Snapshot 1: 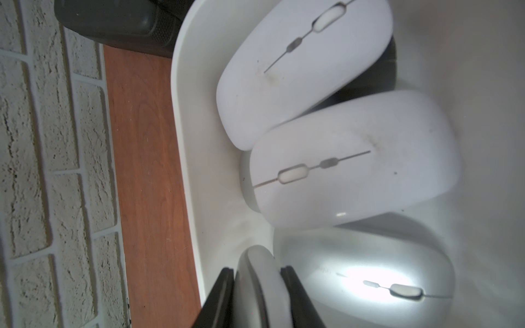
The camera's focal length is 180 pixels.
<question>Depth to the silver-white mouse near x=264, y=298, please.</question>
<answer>6.1 centimetres</answer>
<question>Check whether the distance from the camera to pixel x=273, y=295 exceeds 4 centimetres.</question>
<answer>yep</answer>
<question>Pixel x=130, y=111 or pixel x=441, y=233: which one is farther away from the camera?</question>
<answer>pixel x=130, y=111</answer>
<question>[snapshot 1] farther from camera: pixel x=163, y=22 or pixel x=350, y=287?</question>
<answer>pixel x=163, y=22</answer>
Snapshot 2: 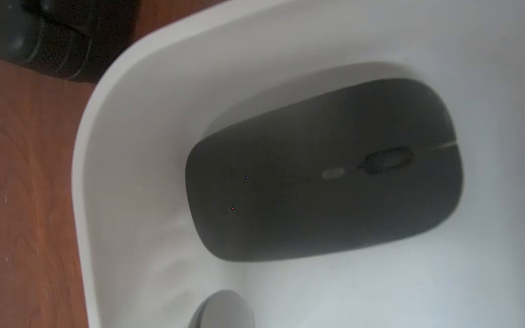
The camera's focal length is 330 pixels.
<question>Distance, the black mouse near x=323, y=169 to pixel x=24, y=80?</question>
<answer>21.4 centimetres</answer>
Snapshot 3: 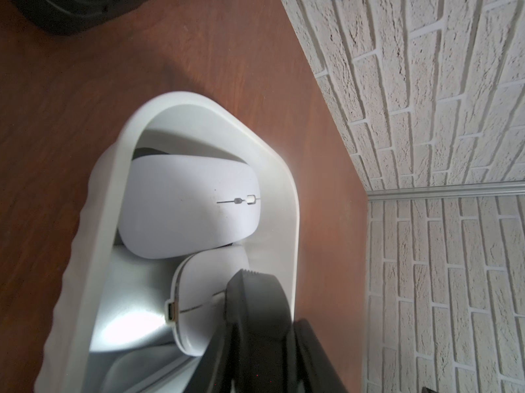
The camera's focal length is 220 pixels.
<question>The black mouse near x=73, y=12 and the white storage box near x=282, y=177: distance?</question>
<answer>15.8 centimetres</answer>
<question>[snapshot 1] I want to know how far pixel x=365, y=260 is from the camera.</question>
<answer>11.3 centimetres</answer>
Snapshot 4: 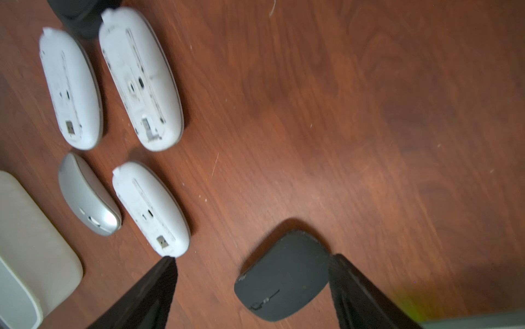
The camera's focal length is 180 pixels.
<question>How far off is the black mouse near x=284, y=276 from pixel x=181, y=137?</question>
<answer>16.2 centimetres</answer>
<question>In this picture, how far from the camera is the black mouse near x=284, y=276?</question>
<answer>18.4 centimetres</answer>
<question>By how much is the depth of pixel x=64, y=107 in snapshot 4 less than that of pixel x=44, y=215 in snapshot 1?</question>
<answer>11.2 centimetres</answer>
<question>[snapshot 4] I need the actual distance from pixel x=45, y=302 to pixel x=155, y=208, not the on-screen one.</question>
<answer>24.9 centimetres</answer>
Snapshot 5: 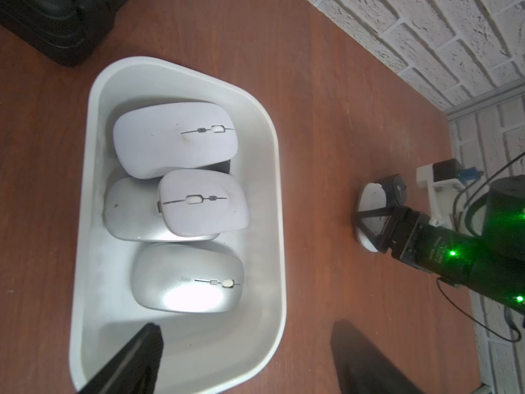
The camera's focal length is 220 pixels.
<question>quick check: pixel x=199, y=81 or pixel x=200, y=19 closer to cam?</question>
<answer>pixel x=199, y=81</answer>
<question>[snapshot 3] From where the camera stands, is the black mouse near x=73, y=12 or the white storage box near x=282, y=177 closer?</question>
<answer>the black mouse</answer>
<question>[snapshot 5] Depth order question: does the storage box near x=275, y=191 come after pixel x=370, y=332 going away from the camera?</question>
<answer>nope</answer>
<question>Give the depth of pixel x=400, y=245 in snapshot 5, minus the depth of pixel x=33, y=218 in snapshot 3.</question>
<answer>20.9 centimetres</answer>
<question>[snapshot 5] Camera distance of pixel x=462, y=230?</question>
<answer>31.9 centimetres</answer>
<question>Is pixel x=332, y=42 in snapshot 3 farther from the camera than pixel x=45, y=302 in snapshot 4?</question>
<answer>yep</answer>
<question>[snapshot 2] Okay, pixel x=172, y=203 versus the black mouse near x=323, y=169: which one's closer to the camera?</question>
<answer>the black mouse near x=323, y=169</answer>
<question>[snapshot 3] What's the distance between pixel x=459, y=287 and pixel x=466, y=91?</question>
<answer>55.2 centimetres</answer>
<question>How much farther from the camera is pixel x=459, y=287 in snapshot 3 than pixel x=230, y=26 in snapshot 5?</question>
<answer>36.1 centimetres</answer>
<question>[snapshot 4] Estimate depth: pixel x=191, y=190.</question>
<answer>20.4 centimetres</answer>
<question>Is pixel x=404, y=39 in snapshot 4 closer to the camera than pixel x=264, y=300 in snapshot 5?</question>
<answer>yep</answer>
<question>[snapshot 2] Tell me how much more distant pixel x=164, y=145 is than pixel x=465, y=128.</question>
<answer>2.1 centimetres</answer>
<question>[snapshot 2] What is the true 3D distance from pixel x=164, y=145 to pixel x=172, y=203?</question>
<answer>3.0 centimetres</answer>
